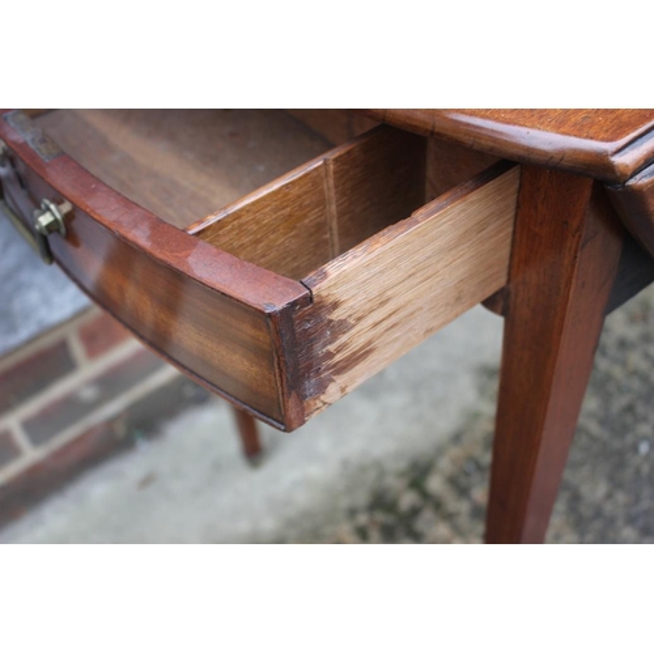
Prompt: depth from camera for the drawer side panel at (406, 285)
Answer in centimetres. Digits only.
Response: 84.9

